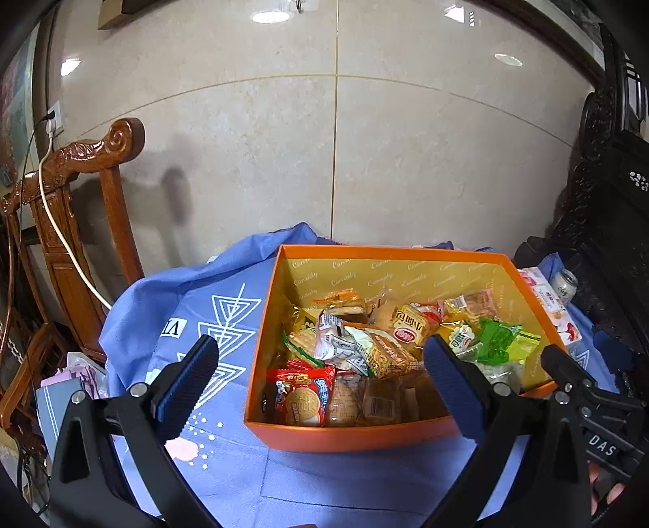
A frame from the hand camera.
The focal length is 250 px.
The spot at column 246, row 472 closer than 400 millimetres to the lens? Yes
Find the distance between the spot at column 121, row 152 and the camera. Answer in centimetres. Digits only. 21.5
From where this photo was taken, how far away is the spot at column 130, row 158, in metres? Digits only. 0.231
